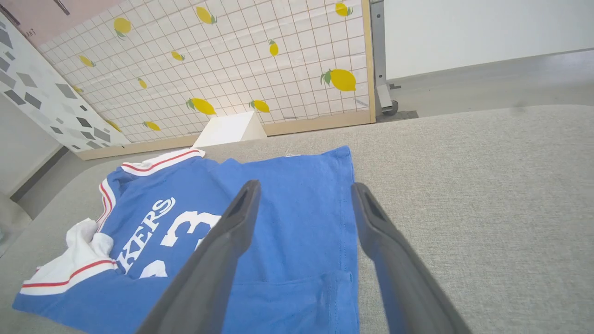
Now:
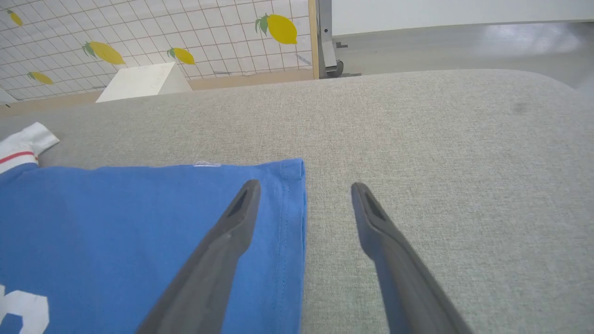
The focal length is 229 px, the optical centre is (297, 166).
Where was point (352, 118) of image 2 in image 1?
[418, 153]
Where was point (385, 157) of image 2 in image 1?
[449, 182]
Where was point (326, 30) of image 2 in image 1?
[380, 76]
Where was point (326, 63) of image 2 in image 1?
[381, 104]
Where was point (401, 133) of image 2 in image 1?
[462, 163]
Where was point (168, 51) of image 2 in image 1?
[249, 103]
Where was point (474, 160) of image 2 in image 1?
[527, 183]
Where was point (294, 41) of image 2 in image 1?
[353, 89]
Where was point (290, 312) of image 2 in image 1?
hidden
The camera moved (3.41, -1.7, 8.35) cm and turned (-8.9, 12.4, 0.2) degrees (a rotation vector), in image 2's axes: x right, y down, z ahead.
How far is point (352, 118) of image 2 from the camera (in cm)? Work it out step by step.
Match in image 1: (418, 153)
Lens distortion: small
Without the rotation = (418, 153) rotated by (8.9, -12.4, -0.2) degrees = (362, 119)
Shift in x = 362 - 352 = 10 px
Pixels from centre = 362 - 297 = 65 px
Depth = (focal length * move right - pixels from centre * move ahead) / shift = (229 * 3.41 - 65 * 8.35) / 10 = (780.89 - 542.75) / 10 = 238.14 / 10 = 23.8 cm
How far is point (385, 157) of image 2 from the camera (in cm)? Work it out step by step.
Match in image 1: (449, 182)
Lens distortion: small
Without the rotation = (449, 182) rotated by (8.9, -12.4, -0.2) degrees = (386, 146)
Shift in y = 146 - 157 = -11 px
Pixels from centre = 146 - 166 = -20 px
Depth = (focal length * move down - pixels from centre * move ahead) / shift = (229 * (-1.7) - (-20) * 8.35) / (-11) = (-389.3 - (-167)) / (-11) = -222.3 / (-11) = 20.2 cm
